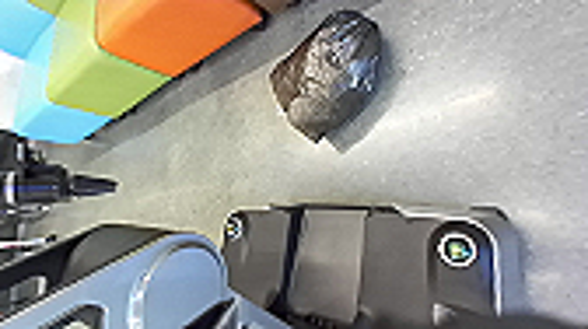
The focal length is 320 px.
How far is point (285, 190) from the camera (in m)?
1.116
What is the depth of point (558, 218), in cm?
67.0
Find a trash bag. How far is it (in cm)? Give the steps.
Pixel: (330, 78)
Edges: (288, 115), (378, 31)
Apparent span = sqrt((378 - 288)^2 + (115 - 31)^2) = 123 px
Actual span: about 33.3 cm
Depth = focal length * actual span / apparent span = 320 * 33.3 / 123 = 86.6 cm
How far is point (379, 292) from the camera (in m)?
0.583
